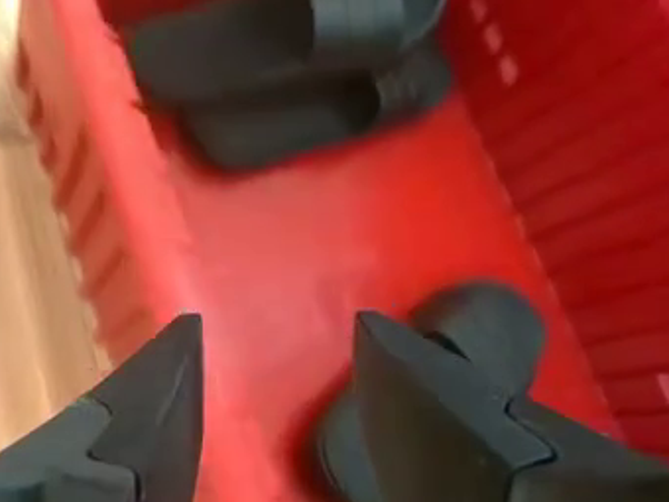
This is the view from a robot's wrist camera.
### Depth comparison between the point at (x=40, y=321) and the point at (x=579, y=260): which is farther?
That's the point at (x=579, y=260).

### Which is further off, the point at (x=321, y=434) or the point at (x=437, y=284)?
The point at (x=437, y=284), by depth.

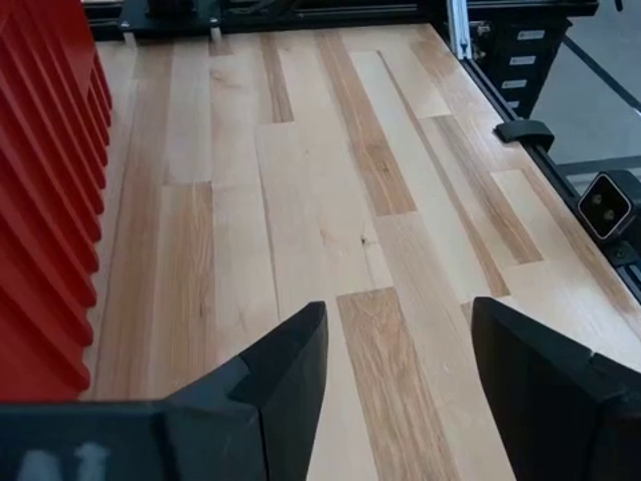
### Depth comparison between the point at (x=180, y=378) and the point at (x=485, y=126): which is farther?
That's the point at (x=485, y=126).

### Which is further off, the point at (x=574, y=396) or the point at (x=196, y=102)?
The point at (x=196, y=102), by depth.

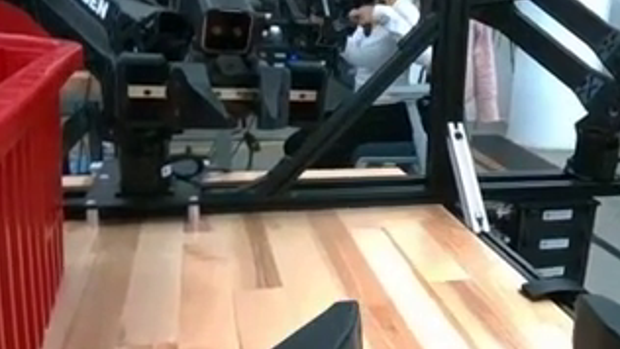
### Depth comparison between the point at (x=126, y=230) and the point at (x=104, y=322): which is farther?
That's the point at (x=126, y=230).

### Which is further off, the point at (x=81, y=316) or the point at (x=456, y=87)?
The point at (x=456, y=87), by depth.

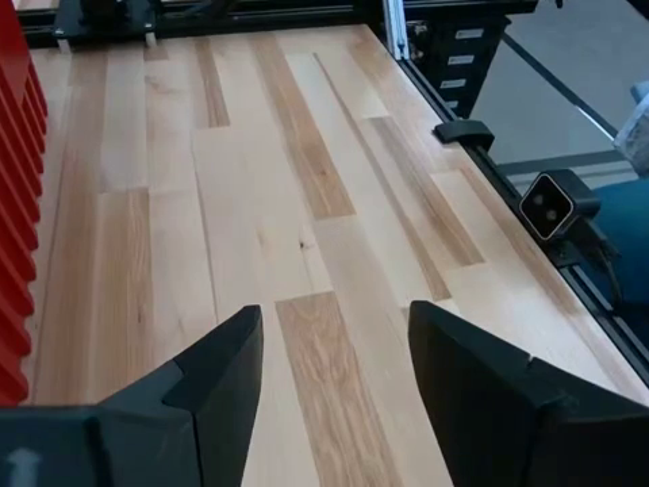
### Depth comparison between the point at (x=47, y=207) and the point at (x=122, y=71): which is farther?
That's the point at (x=122, y=71).

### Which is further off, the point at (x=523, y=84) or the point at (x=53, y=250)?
The point at (x=523, y=84), by depth.

